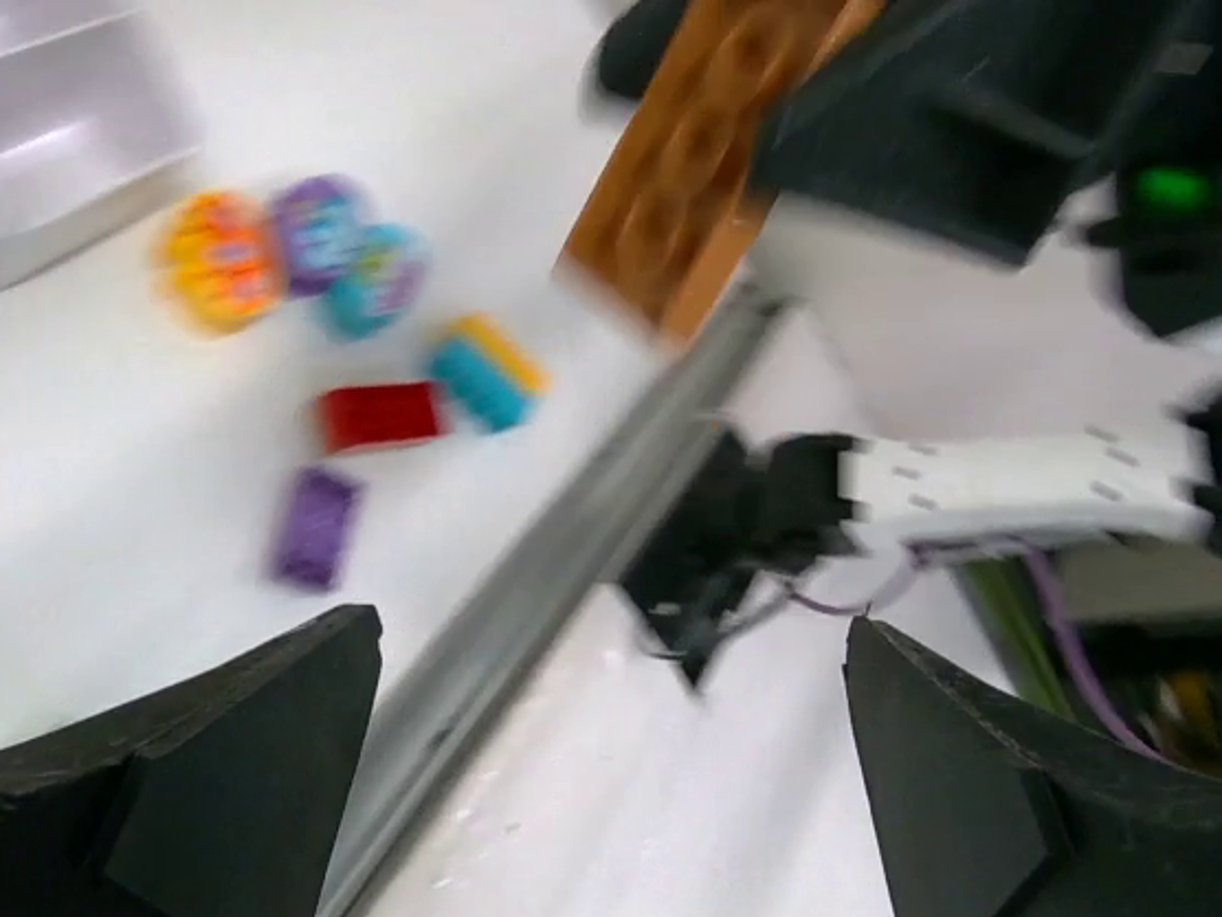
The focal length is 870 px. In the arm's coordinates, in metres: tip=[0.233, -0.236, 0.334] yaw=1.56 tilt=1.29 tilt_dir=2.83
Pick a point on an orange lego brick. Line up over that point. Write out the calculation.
Orange lego brick: pixel (669, 225)
Spot straight below the gripper: (103, 717)
Gap right in the picture ≈ -0.004 m
Gap up in the picture ≈ 0.070 m
Picture right, in the arm's axes = (cos(yaw), sin(yaw)) = (cos(1.56), sin(1.56)) = (0.011, 1.000)
Picture up, in the arm's axes = (-sin(yaw), cos(yaw)) = (-1.000, 0.011)
Move = gap right × picture right + gap up × picture up = -0.004 × (0.011, 1.000) + 0.070 × (-1.000, 0.011) = (-0.070, -0.003) m
Goal = tip + move = (0.233, -0.236) + (-0.070, -0.003) = (0.163, -0.239) m
Distance to move = √((-0.070)² + (-0.003)²) = 0.070 m
Lined up to begin with (within 0.02 m)? 0.070 ≥ 0.02, so no
